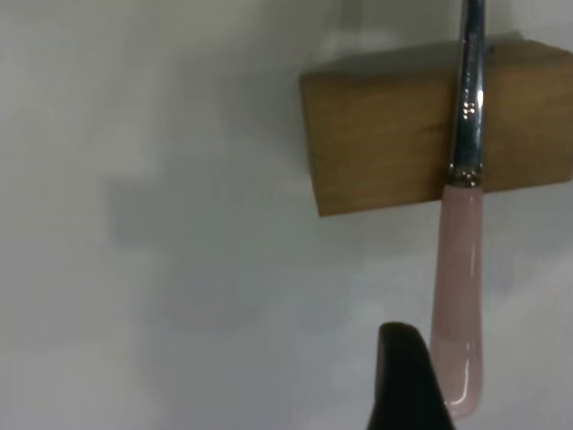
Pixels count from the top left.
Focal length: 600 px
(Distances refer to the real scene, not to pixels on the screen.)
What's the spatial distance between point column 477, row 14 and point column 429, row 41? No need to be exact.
Roughly 2 cm
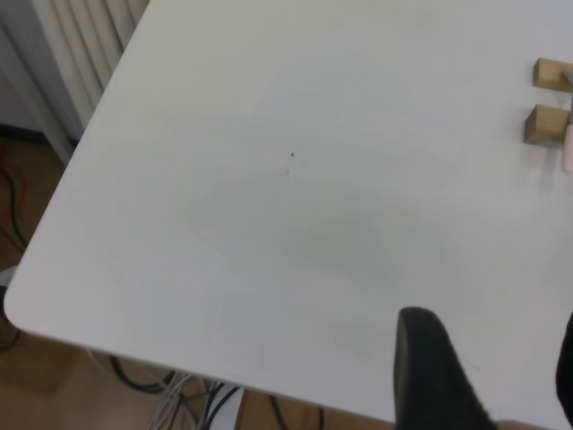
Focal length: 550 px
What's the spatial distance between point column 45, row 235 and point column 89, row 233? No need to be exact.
Roughly 4 cm
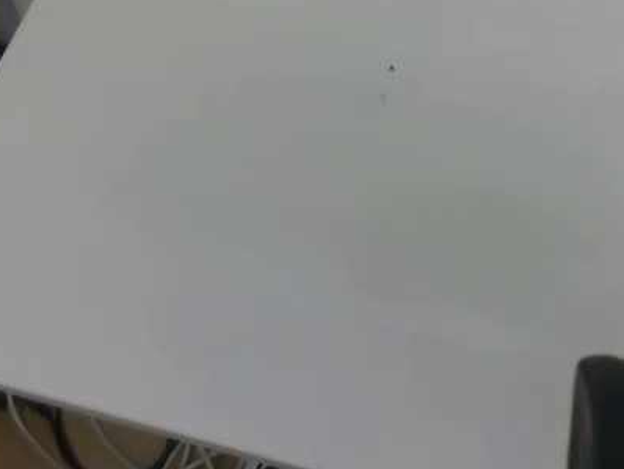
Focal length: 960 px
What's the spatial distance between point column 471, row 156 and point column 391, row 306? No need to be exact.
Roughly 10 cm
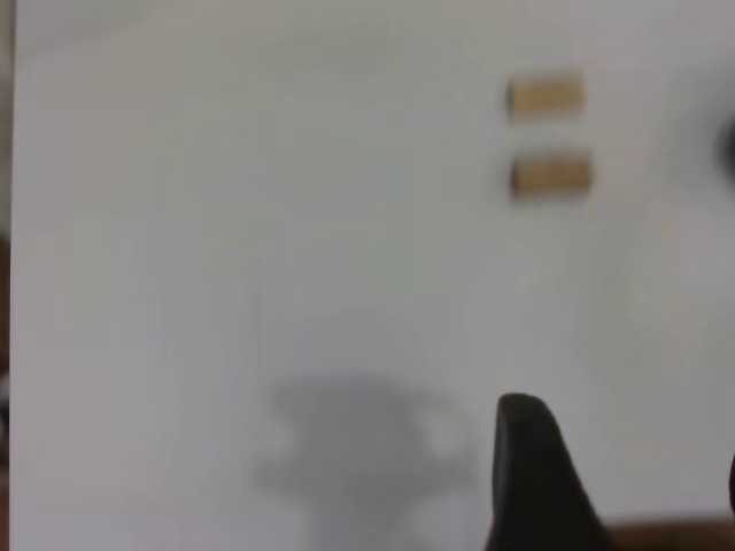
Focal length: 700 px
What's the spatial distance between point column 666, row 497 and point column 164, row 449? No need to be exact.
Roughly 40 cm
